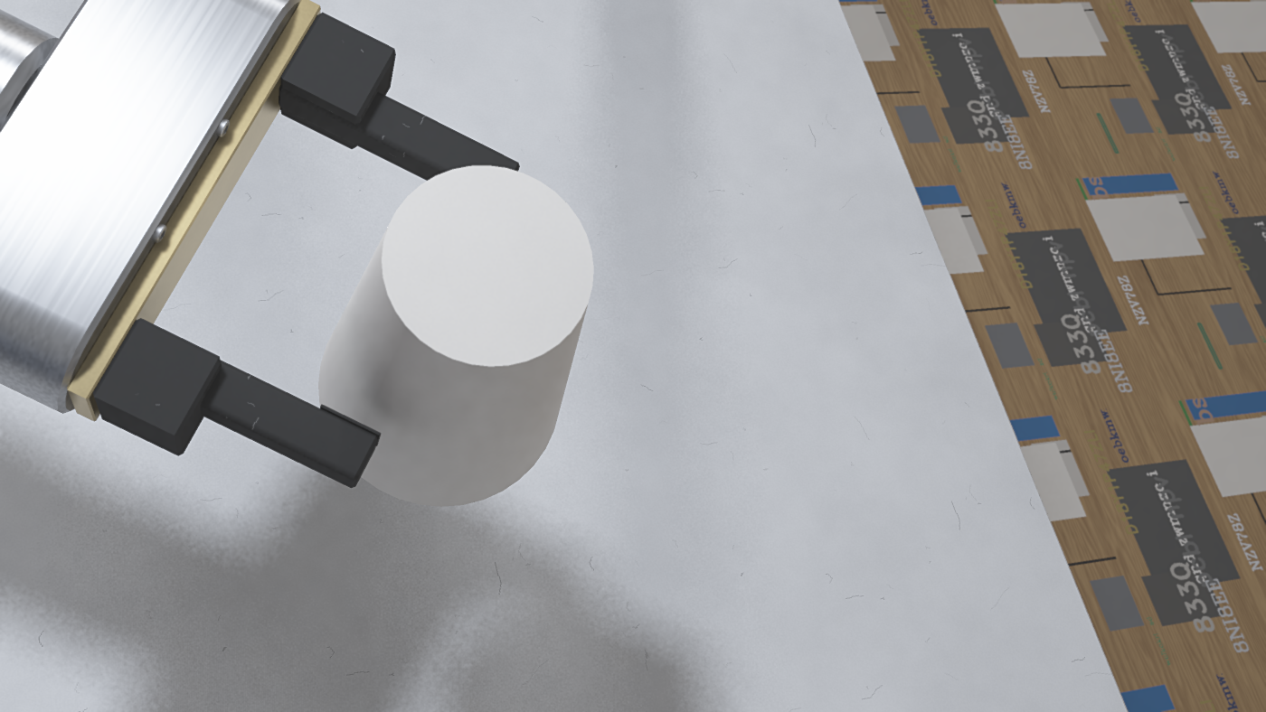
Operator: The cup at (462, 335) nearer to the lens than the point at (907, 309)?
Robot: Yes
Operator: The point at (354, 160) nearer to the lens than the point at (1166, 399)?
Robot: Yes
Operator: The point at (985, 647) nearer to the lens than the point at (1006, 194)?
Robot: Yes
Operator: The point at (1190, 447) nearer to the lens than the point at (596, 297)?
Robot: No
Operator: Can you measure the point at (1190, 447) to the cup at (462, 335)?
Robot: 141.1 cm
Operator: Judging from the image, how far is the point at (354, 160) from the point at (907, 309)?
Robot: 27.1 cm
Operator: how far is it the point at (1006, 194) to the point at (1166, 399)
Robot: 27.4 cm
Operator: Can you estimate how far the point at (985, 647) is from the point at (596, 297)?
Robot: 23.0 cm
